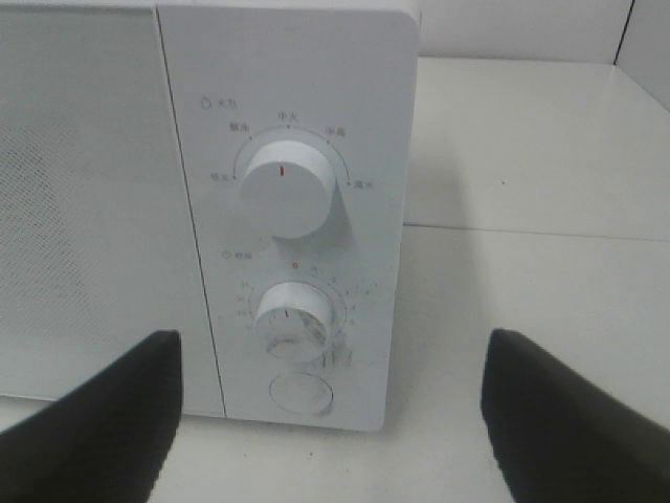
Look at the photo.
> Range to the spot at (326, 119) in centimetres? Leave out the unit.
20.3
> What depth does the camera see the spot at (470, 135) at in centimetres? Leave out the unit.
70.9
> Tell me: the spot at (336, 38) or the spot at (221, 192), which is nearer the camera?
spot at (336, 38)
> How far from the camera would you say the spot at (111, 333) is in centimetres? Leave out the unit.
28.4
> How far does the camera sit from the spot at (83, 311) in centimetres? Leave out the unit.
27.7
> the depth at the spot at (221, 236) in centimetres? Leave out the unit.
23.8
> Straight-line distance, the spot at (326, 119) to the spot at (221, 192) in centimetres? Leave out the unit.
5.7
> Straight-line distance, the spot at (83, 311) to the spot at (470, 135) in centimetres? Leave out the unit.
56.2
